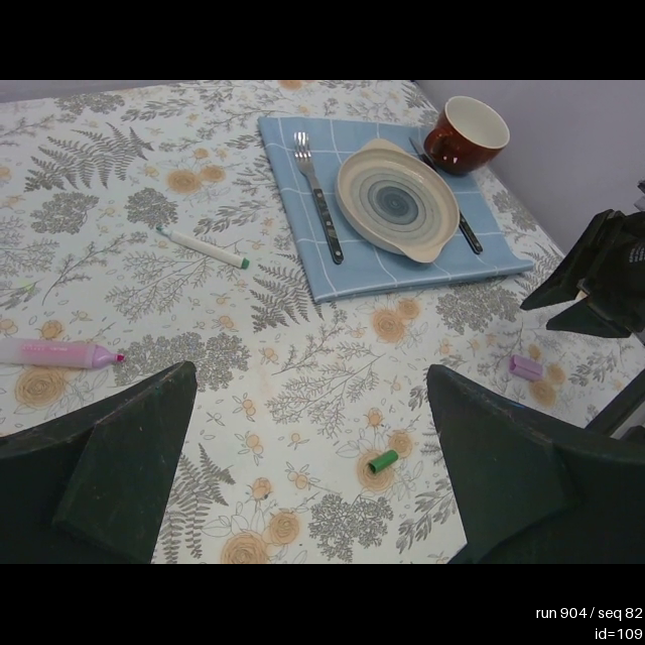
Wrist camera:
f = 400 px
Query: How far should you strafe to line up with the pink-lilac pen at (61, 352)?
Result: 0.229 meters left
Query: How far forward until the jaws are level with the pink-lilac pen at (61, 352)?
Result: roughly 0.125 meters
